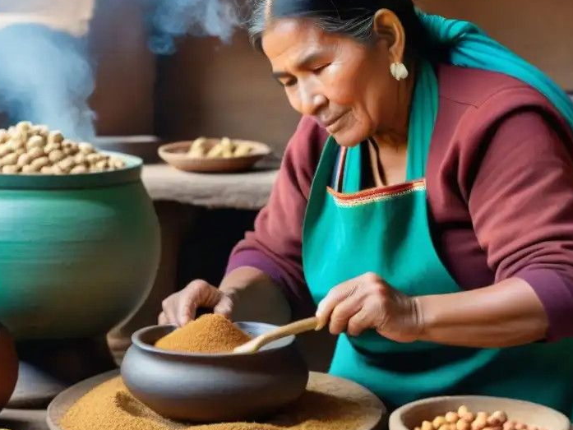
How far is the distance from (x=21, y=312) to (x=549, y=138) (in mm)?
1021

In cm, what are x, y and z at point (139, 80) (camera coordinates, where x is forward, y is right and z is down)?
(436, -60, -55)

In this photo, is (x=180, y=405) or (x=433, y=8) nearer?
(x=180, y=405)

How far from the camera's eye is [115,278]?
2.11 metres

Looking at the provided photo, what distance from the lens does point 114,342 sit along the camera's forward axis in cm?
374

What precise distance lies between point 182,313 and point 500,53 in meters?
0.73

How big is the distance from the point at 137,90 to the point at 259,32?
255 cm

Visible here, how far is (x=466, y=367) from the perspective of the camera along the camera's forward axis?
1.97 metres

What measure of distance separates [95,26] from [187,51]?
0.82 m

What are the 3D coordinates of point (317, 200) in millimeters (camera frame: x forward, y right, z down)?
(2045, 59, -28)

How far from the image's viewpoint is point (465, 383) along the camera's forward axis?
1985 millimetres

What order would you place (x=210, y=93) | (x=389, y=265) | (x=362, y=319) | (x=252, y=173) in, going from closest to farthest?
(x=362, y=319), (x=389, y=265), (x=252, y=173), (x=210, y=93)

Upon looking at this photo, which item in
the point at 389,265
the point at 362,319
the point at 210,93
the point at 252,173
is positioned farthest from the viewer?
the point at 210,93

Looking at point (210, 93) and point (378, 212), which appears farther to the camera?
point (210, 93)

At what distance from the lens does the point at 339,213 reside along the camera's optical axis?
78.8 inches

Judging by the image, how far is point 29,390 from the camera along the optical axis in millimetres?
2020

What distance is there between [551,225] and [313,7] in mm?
519

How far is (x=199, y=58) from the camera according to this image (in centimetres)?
461

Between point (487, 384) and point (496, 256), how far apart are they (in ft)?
1.15

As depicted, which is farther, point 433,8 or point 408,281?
point 433,8

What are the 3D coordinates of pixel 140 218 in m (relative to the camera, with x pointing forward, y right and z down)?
(2.18, -0.30, 0.01)

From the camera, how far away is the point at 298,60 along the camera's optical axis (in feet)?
5.87

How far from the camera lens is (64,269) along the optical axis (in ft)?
6.68
